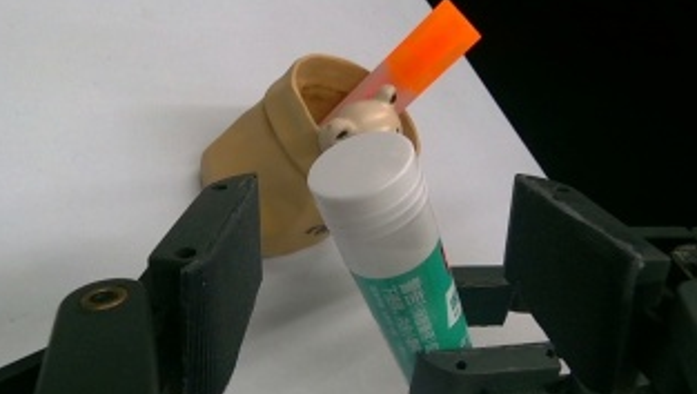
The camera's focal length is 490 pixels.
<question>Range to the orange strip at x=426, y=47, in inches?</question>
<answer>8.7 inches</answer>
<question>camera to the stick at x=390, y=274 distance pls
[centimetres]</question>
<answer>11.9 centimetres</answer>
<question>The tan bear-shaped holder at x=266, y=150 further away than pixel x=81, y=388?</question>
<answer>yes</answer>
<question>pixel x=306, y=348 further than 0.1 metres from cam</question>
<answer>yes</answer>
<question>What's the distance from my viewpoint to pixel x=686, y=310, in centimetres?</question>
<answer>6.3 centimetres</answer>
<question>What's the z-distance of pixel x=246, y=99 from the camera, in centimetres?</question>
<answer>30.0 centimetres</answer>
